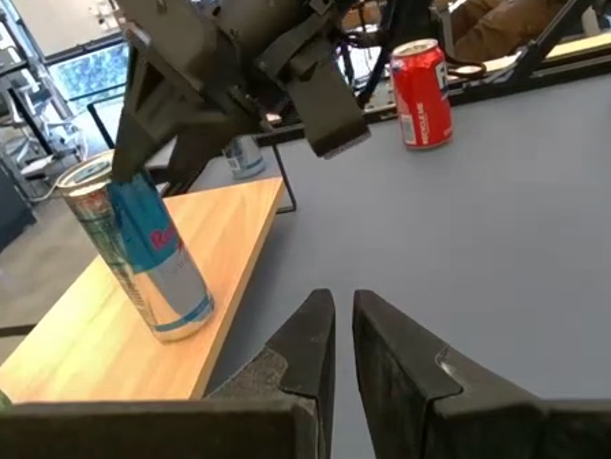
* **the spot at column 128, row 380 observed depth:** 30cm.
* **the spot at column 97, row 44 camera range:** 390cm.
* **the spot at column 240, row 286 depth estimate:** 37cm.
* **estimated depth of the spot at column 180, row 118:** 23cm.
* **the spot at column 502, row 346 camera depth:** 30cm.
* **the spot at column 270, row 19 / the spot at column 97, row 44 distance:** 438cm.
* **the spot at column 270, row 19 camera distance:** 23cm.
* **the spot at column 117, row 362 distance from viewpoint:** 32cm.
